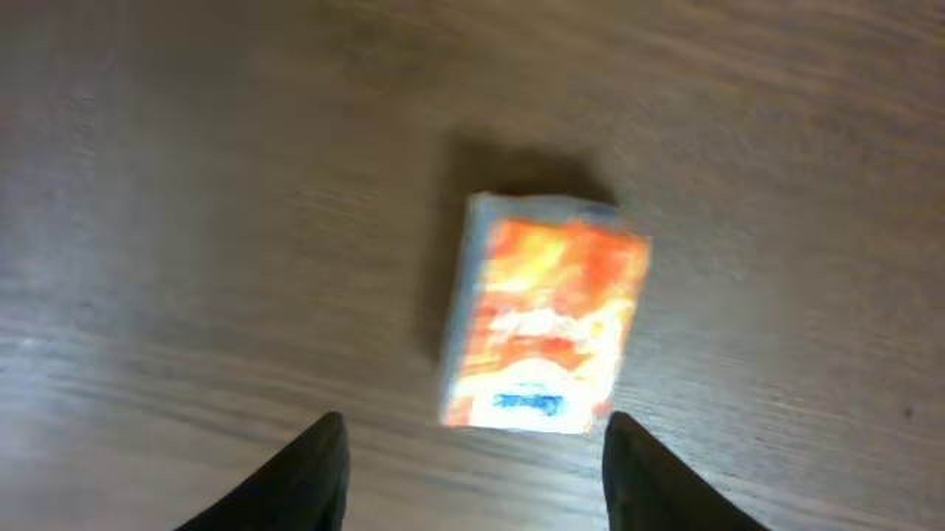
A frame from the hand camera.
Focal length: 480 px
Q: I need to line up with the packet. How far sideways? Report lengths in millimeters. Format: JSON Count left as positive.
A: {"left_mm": -25}
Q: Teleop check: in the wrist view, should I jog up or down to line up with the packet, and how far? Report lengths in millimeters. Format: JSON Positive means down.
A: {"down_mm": -15}
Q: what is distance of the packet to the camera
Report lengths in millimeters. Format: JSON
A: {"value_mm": 138}
